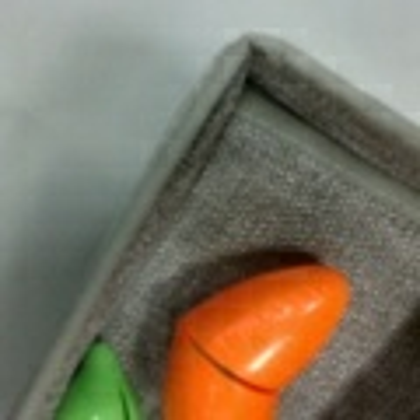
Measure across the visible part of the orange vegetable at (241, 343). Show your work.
Actual span ≈ 4.2 cm
Edges: (173, 343), (320, 343)
Apparent span = 320 - 173 = 147 px
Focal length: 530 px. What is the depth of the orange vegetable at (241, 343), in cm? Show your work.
Depth = focal length × actual span / apparent span = 530 × 4.2 / 147 = 15.1 cm
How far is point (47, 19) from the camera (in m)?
0.23
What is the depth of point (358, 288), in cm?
17.1
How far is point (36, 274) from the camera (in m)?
0.26
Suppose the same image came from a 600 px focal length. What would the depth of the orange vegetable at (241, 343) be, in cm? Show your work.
Depth = focal length × actual span / apparent span = 600 × 4.2 / 147 = 17.1 cm
